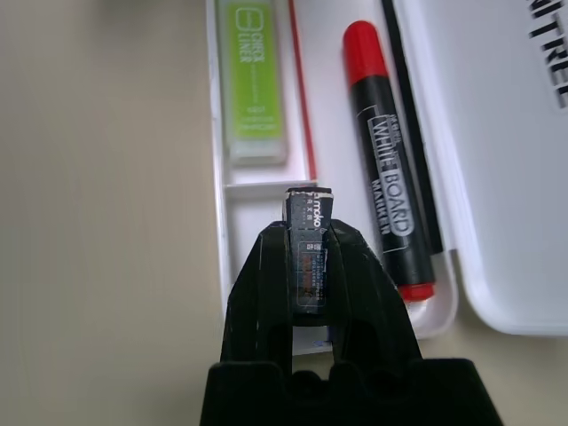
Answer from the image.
* **the marker located at column 390, row 203 depth value:** 13.6 cm.
* **the surface at column 209, row 59 distance from lens:** 15.8 cm.
* **the surface at column 280, row 293 ↔ the marker located at column 390, row 203 distance:** 7.2 cm.
* **distance camera to the surface at column 541, row 312:** 10.5 cm.
* **measured depth of the surface at column 534, row 402:** 14.1 cm.
* **measured depth of the surface at column 532, row 379:** 14.4 cm.
* **the surface at column 434, row 245 minus the surface at column 280, row 293 depth:** 5.3 cm.
